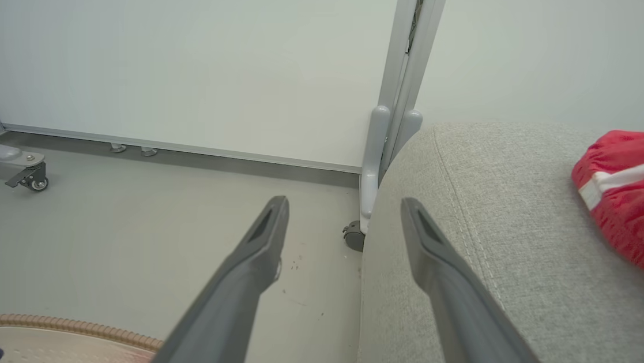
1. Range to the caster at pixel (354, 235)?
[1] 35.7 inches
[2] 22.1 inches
2
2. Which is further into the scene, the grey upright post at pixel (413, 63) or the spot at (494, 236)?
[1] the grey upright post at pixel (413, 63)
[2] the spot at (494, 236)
1
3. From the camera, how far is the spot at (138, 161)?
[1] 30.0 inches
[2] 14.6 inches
1
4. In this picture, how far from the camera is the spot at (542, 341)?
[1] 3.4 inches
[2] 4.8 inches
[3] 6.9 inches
2
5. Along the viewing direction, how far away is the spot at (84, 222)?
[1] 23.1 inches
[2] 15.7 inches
1
